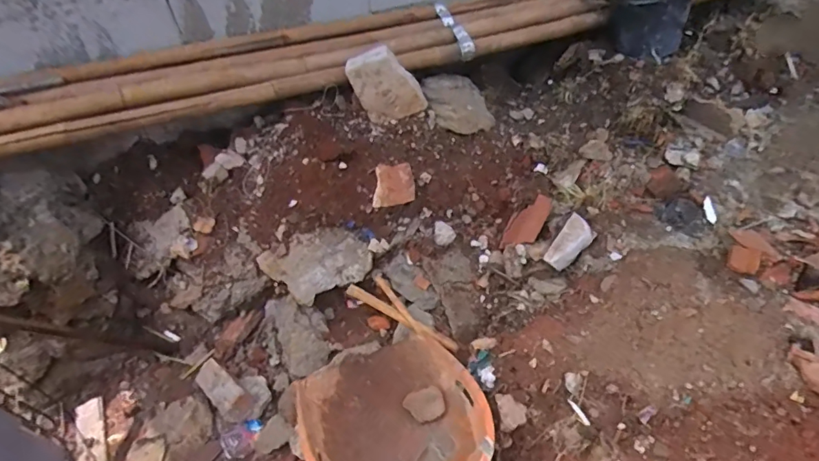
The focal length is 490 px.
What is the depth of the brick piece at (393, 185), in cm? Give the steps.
Opposite edges: (394, 164), (394, 206)
True size: about 12.0 cm
Size in pixels = 206 - 164 = 42 px
Distance from the camera = focal length * true size / size in pixels = 490 * 12.0 / 42 = 140.0 cm
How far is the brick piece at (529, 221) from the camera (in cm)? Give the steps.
Opposite edges: (542, 194), (513, 246)
True size: about 17.6 cm
Size in pixels = sqrt((542 - 513)^2 + (246 - 194)^2) = 60 px
Distance from the camera = focal length * true size / size in pixels = 490 * 17.6 / 60 = 143.7 cm
